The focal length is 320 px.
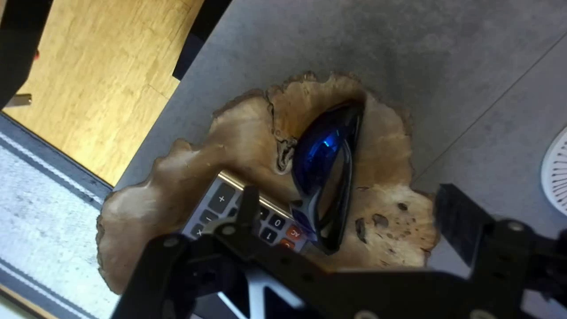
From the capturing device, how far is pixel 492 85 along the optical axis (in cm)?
27.1

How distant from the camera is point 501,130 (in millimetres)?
281

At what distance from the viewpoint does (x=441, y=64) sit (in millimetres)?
271

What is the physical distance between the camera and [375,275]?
0.311 ft

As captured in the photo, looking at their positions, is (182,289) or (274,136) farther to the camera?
(274,136)

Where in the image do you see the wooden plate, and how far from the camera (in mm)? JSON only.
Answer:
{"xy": [247, 117], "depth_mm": 255}

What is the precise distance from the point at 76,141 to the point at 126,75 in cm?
35.5

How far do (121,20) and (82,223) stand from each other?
844 mm

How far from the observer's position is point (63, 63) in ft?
3.849

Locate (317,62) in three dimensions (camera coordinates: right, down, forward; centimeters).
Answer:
(2.7, -8.5, 28.0)

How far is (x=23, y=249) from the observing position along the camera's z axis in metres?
1.465

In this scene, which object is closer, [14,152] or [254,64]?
[254,64]

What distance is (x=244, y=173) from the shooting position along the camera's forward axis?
0.296 meters

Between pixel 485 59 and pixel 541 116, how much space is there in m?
0.070

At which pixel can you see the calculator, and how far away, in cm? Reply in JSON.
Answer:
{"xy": [276, 223], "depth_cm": 29.4}

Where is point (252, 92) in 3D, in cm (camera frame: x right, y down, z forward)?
(-2.5, -5.1, 24.4)

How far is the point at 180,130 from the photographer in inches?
12.35

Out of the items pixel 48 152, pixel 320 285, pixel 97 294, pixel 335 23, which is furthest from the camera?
pixel 97 294

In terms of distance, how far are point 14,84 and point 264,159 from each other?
0.332 meters
